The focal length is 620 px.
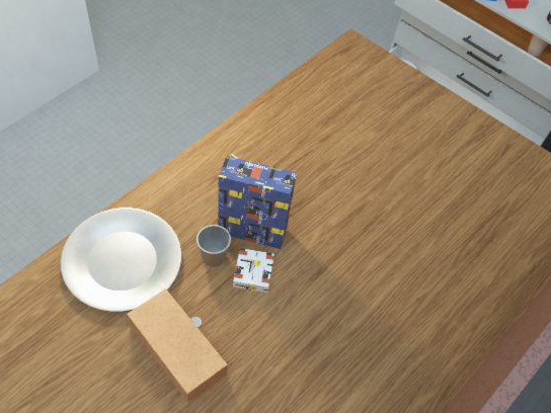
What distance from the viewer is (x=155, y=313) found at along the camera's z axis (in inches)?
49.78

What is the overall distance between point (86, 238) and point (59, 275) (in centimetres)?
10.7

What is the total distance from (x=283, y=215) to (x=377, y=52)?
75.4 cm

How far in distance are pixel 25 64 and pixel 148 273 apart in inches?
63.66

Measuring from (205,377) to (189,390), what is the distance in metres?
0.04

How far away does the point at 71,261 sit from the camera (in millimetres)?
1365

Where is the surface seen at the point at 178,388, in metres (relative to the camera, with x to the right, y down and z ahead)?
(-0.194, 0.364, 1.220)

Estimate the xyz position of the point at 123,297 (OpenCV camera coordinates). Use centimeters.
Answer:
(-33.2, 19.7, 133.1)

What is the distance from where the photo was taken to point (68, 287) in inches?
52.00

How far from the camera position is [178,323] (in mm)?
1256

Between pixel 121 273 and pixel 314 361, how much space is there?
0.47m

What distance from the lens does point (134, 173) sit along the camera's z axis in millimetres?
2624

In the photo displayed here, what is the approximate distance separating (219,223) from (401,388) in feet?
1.74

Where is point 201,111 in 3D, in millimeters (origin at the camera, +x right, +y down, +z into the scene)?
(-341, -431, 2856)

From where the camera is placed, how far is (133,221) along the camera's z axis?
144.3 cm

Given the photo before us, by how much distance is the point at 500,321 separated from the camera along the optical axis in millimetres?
1388

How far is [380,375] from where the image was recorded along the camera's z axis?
129.1 cm

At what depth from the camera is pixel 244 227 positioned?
1.41 meters
